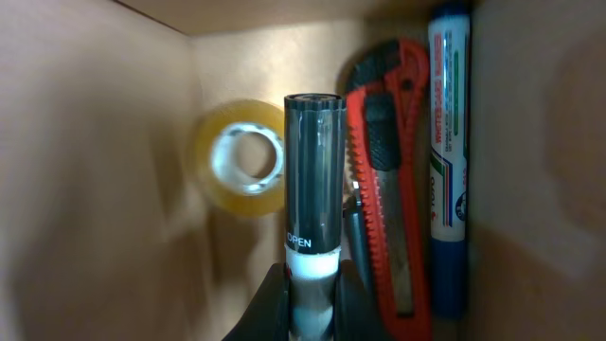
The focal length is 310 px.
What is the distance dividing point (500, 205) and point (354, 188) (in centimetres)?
5.9

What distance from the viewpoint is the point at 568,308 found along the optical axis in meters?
0.08

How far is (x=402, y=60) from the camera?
13.1 centimetres

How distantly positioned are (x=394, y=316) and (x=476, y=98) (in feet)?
0.35

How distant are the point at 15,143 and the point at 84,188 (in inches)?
0.88

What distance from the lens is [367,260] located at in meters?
0.15

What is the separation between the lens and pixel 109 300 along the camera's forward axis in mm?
105

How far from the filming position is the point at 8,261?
0.253 ft

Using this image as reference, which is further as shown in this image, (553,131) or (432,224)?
(432,224)

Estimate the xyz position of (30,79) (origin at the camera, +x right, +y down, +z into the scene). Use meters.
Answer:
(-0.073, -0.025, 0.081)

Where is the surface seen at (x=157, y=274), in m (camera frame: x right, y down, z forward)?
(-0.062, 0.043, 0.128)

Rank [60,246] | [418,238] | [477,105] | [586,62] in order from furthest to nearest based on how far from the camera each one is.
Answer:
[418,238], [477,105], [60,246], [586,62]

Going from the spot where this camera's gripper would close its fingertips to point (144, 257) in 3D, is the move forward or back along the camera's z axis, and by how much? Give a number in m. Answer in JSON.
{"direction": "forward", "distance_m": 0.026}

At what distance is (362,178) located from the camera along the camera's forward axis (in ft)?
0.46

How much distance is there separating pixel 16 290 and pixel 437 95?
15.1 cm

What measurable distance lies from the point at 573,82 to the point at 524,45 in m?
0.03

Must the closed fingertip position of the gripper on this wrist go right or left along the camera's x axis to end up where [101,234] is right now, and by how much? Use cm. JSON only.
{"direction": "left", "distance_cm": 6.7}

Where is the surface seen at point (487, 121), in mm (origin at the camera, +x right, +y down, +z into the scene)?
(68, -18, 115)

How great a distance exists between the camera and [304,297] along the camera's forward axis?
76 mm

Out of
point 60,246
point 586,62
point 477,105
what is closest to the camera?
point 586,62

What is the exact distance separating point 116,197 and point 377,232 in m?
0.11

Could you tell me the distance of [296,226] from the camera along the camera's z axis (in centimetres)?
7.4

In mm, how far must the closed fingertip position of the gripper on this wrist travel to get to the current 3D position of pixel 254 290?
85

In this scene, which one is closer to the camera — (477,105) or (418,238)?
(477,105)

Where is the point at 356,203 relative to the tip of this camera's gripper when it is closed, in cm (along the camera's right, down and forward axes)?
(2.5, -1.9, 4.8)

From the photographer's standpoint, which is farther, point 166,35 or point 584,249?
point 166,35

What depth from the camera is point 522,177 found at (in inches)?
3.69
